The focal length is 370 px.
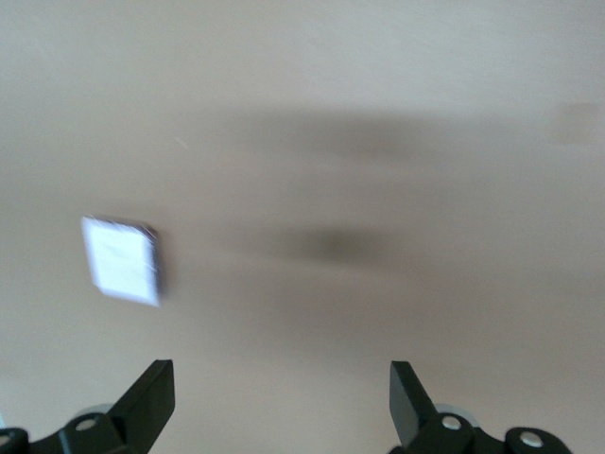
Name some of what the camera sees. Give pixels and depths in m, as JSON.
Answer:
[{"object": "pale lavender phone", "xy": [122, 261], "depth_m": 0.398}]

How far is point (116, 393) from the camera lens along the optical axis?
49.7cm

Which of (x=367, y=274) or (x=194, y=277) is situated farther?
(x=194, y=277)

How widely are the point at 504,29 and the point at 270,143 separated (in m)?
0.197

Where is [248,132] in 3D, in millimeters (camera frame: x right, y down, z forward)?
(-51, -88, 327)

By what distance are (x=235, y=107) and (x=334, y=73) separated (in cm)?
9.1

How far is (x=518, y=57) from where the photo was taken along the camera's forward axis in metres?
0.265

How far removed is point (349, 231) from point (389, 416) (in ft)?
0.741

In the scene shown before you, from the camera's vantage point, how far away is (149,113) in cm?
34.0

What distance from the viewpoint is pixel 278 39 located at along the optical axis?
0.964 ft

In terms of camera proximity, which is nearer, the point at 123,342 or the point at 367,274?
the point at 367,274

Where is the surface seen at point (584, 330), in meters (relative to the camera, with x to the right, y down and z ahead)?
(0.252, 0.090, 0.328)

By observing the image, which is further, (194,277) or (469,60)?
(194,277)

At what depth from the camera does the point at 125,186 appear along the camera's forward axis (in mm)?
375

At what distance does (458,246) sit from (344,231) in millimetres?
102

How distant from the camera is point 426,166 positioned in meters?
0.306

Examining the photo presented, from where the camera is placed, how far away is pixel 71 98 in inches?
13.85

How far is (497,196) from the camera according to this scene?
0.303 m
